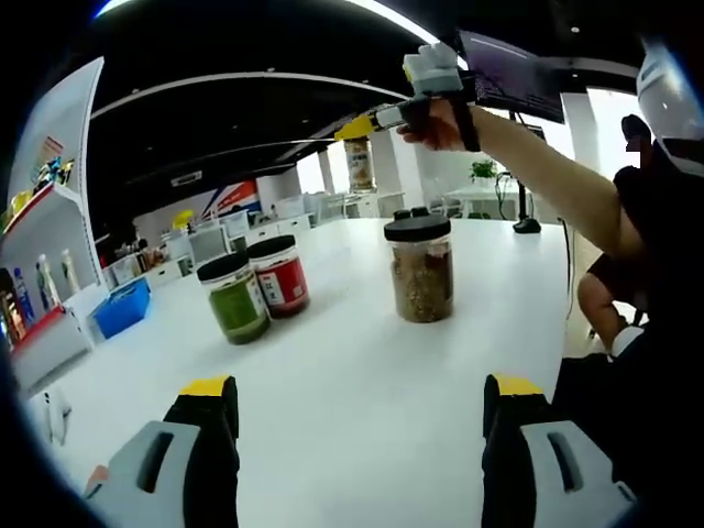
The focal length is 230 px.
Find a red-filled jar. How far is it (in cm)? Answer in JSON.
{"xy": [275, 259], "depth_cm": 33.4}
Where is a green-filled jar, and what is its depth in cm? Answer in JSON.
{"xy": [238, 305], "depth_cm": 29.0}
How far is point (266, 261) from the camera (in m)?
0.329
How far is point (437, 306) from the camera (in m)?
0.278
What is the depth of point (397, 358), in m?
0.236
